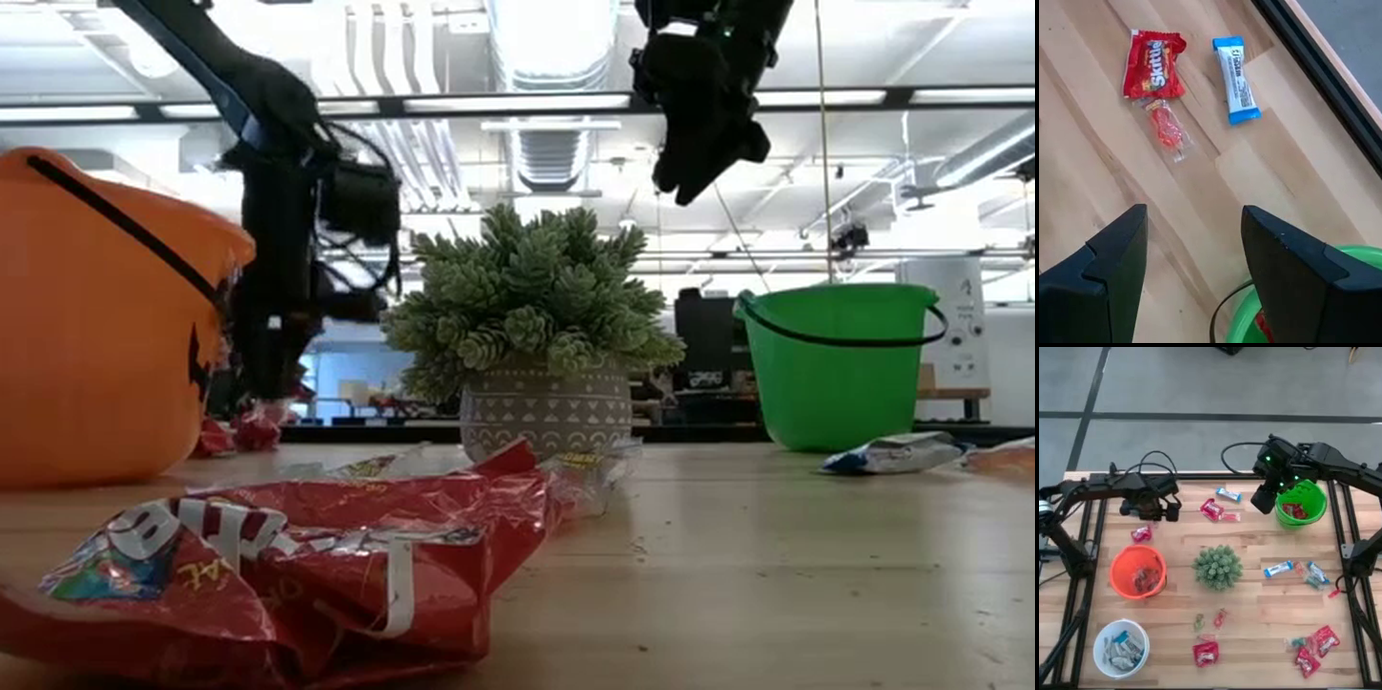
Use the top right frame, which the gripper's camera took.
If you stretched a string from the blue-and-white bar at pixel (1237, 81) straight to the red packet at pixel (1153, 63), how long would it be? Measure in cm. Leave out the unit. 9.1
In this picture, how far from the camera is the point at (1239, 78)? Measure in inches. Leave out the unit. 13.0
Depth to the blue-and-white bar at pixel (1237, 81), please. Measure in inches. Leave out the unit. 13.0
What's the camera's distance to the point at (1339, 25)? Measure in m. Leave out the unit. 1.266
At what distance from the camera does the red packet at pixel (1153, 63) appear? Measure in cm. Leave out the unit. 32.1
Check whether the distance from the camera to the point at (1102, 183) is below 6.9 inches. No
